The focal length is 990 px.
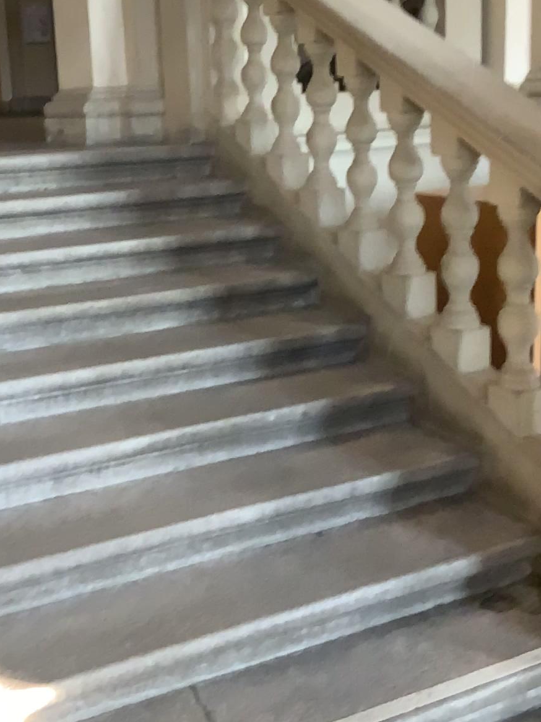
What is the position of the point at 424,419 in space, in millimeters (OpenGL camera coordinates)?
(506, -192, -3349)

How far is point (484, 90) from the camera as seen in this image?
2.94 m

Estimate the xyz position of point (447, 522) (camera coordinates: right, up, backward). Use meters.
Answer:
(0.51, -0.47, -2.99)

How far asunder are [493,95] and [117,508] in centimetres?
162

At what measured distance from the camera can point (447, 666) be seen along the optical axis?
255 cm

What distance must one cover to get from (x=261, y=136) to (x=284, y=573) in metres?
2.11

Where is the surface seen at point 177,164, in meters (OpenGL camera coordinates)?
(-0.41, 0.87, -4.36)

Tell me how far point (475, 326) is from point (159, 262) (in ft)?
4.13

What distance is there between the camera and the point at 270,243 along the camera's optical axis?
4.01 m

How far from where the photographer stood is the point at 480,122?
291 cm

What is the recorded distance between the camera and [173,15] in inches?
176

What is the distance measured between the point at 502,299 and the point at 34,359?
58.1 inches

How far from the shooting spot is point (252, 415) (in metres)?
3.19

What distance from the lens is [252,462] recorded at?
3.03 m

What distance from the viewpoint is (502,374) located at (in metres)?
3.05

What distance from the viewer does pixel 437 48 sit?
10.3 feet

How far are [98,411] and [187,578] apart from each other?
654 mm
